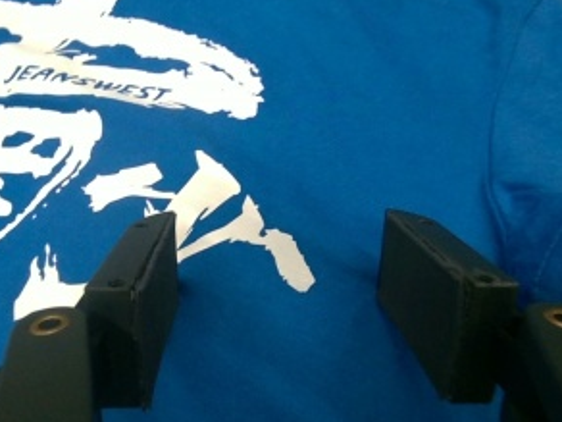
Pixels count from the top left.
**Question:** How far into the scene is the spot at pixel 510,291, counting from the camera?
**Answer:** approximately 6.6 centimetres

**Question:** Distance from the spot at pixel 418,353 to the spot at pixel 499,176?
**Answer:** approximately 7.6 centimetres

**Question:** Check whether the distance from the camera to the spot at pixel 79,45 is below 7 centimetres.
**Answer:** no

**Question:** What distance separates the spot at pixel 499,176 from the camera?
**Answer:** approximately 13.2 centimetres

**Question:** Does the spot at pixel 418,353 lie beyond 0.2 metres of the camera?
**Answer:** no

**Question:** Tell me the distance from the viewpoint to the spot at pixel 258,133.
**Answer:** approximately 13.5 centimetres

